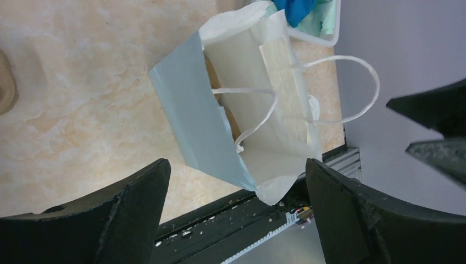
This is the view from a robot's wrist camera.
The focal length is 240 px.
Prompt: Suppose the brown cup carrier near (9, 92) stays put and the gripper edges left from the camera's view. Does the gap between them shrink? Answer in JSON.
Response: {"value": "yes"}

Prompt: Does the right half of the photo contain more or less of the brown cup carrier than the left half? Answer in JSON.
Response: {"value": "less"}

